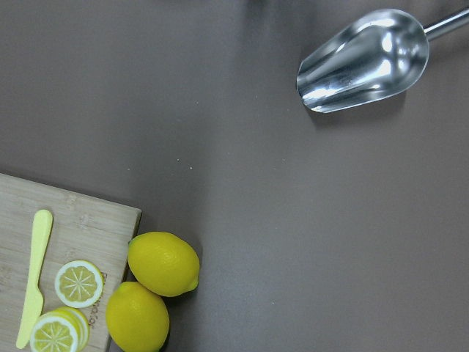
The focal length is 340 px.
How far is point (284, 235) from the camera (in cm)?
43.3
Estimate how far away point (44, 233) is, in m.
0.41
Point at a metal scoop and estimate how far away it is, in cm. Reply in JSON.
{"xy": [374, 60], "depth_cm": 40.9}
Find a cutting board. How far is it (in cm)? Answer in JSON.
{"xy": [93, 229], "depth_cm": 41.9}
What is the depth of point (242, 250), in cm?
43.4
